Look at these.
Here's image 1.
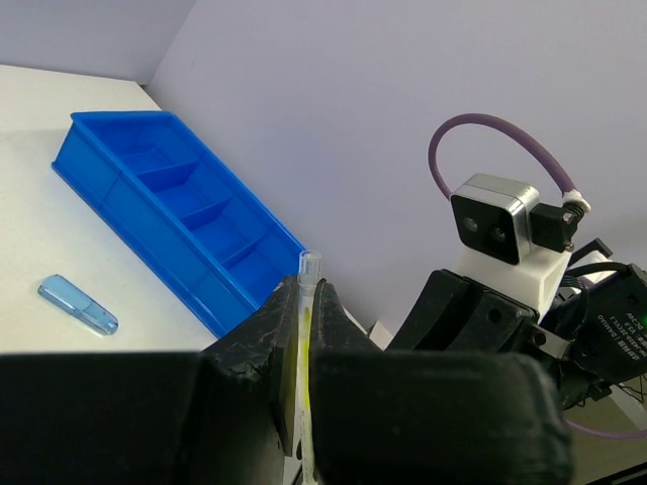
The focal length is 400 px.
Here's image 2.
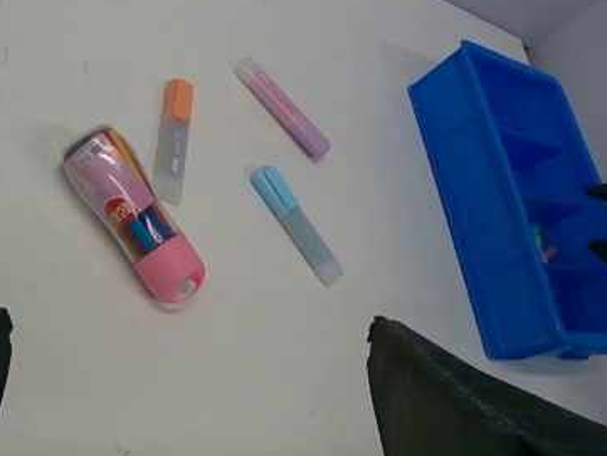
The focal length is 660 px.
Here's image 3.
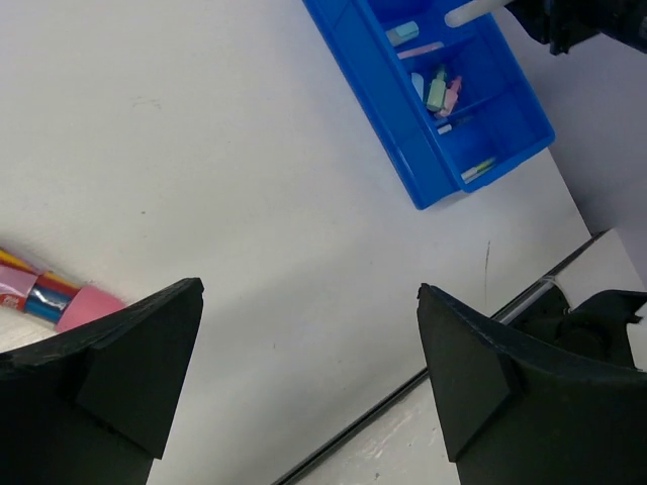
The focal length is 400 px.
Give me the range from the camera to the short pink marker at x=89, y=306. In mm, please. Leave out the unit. 300
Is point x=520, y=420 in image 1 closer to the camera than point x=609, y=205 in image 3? yes
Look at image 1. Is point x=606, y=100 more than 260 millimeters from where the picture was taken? yes
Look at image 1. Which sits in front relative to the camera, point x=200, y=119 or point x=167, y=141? point x=167, y=141
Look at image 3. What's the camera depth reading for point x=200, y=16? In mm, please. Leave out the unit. 433
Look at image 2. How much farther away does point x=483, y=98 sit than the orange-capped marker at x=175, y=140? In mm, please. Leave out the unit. 200
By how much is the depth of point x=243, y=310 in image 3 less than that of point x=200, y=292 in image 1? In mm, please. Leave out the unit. 117
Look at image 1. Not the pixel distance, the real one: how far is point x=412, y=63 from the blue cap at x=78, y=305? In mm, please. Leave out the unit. 613
